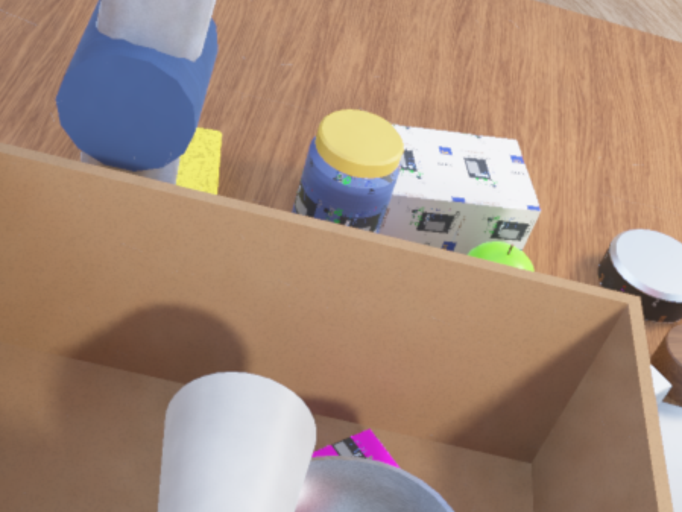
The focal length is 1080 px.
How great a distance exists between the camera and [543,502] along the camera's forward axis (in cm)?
72.2

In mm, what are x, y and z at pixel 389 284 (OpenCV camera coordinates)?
(30, 18, 663)

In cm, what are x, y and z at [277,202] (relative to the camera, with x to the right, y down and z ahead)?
(-5.4, -4.5, 91.0)

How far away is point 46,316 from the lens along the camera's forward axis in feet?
2.334

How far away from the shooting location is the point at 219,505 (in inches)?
20.71

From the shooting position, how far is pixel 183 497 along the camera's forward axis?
53.5cm

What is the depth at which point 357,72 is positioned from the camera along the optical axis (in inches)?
42.57

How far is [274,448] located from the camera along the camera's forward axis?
56.2 cm

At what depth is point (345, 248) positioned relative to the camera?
646 millimetres

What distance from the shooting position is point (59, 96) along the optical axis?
2.058 feet

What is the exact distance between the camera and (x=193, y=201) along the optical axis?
2.075ft
